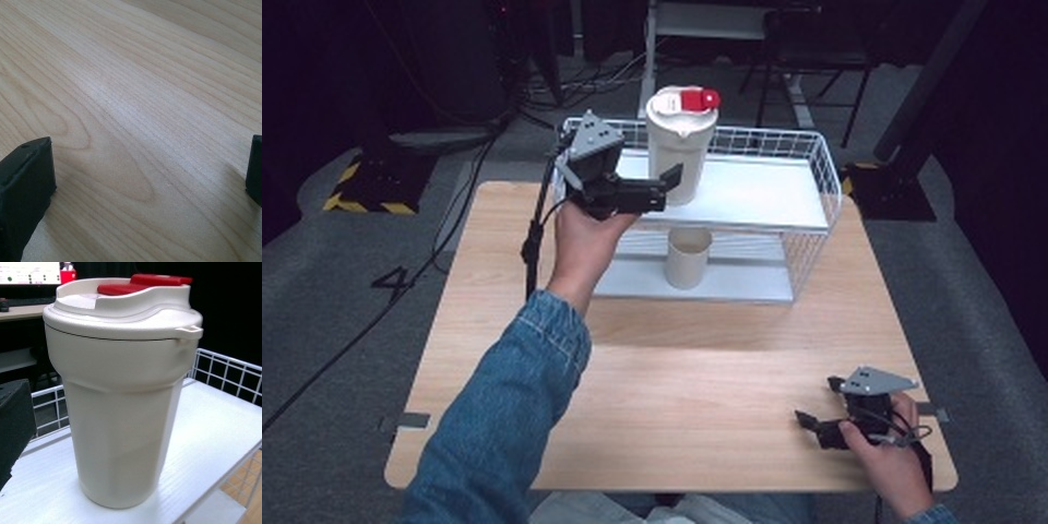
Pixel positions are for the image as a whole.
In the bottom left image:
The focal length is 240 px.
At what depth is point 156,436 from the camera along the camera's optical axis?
0.489 ft

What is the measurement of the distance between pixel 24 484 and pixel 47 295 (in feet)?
6.463

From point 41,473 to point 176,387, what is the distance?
5.69 inches

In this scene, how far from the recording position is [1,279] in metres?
1.585

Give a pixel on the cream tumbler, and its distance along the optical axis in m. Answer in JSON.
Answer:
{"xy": [125, 405], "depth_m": 0.126}

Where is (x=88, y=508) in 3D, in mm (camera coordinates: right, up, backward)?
(-32, -87, -179)

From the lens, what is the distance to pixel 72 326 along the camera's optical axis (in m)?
0.107

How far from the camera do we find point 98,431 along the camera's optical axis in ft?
0.456

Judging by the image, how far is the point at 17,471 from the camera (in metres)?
0.209

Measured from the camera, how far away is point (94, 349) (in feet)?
0.356

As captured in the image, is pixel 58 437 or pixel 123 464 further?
pixel 58 437

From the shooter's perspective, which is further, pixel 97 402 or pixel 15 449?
pixel 97 402

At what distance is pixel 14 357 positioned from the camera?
1.705m

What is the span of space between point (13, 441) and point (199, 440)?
210 mm

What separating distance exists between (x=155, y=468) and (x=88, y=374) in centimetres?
9.2

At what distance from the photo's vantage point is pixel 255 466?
1.632 feet

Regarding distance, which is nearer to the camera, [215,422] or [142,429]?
[142,429]

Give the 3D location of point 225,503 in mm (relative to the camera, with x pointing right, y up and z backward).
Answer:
(161, -189, -400)
